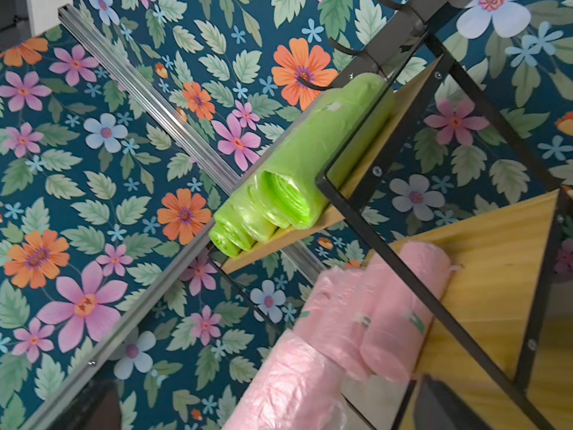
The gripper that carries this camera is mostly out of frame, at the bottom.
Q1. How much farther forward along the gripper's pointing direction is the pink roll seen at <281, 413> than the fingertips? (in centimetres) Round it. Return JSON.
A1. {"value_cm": 10}

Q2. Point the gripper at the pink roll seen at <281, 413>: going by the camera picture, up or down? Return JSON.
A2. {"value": "down"}

